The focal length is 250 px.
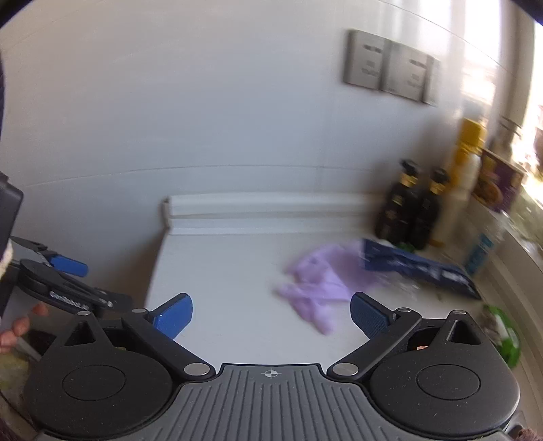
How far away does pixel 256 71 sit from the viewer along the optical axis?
29.5cm

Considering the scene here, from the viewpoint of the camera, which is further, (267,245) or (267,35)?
(267,245)

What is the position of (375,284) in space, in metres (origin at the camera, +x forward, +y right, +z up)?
(0.353, 0.152, -0.074)

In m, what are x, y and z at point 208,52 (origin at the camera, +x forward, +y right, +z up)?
(0.267, -0.087, 0.245)

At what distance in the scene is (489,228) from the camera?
320 millimetres

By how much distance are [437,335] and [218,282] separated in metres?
0.306

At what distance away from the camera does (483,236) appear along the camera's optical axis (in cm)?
32.9

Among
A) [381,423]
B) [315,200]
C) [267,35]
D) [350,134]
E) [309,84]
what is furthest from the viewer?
[315,200]

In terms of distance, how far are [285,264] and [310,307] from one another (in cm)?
9.0

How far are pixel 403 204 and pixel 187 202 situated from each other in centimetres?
35.7

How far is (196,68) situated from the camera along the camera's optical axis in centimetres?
28.0

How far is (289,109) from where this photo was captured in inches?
13.21

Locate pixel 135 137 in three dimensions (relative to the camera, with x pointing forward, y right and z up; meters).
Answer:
(0.326, -0.210, 0.149)

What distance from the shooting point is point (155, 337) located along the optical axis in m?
0.068

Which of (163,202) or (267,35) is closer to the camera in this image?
(267,35)

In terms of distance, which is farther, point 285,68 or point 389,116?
point 389,116

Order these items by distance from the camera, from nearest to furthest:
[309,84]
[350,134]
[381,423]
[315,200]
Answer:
1. [381,423]
2. [309,84]
3. [350,134]
4. [315,200]

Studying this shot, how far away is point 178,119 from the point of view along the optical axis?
1.060 ft

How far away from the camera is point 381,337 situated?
0.230 feet

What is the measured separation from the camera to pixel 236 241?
1.354 ft

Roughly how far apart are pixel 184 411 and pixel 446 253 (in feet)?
1.640

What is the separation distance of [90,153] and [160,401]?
0.429 meters

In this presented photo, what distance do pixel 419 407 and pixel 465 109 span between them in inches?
20.92
